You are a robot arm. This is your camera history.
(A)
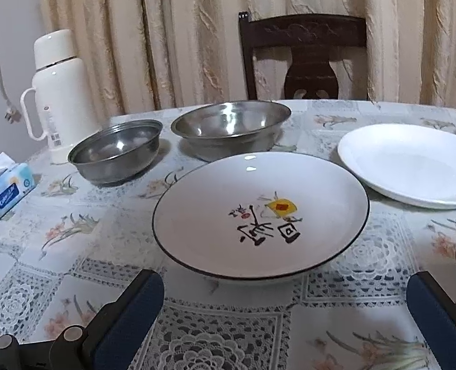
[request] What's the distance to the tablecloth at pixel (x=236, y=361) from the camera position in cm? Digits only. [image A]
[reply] 14.9
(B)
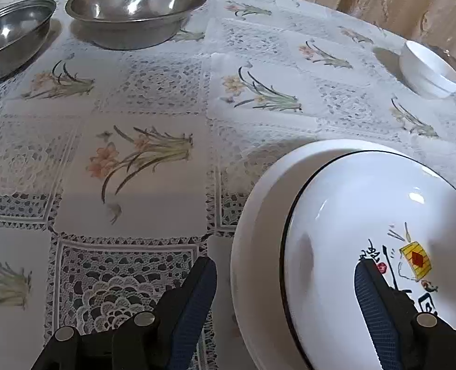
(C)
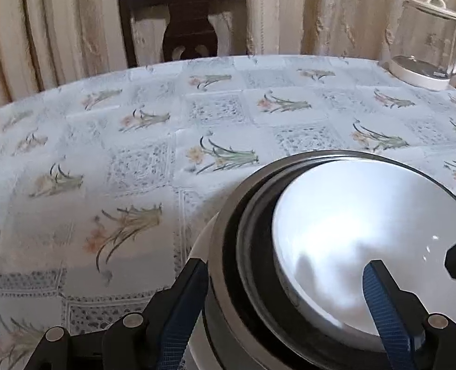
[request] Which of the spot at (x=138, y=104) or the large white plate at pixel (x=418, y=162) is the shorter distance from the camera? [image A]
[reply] large white plate at pixel (x=418, y=162)
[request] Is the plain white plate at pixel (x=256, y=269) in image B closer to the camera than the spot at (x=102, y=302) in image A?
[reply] Yes
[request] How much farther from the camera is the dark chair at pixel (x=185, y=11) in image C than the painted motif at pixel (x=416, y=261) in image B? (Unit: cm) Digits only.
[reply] 53.2
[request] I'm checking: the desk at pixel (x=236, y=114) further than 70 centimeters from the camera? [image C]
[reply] No
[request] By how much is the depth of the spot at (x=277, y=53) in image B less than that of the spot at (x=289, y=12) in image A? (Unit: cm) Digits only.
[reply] 39.4
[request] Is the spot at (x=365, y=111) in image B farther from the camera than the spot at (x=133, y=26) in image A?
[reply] No
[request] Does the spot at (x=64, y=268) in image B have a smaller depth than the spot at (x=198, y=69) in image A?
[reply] Yes
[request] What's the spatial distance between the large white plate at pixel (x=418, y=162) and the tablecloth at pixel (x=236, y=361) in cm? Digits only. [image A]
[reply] 32.2
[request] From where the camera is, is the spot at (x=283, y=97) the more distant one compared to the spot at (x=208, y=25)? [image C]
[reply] No
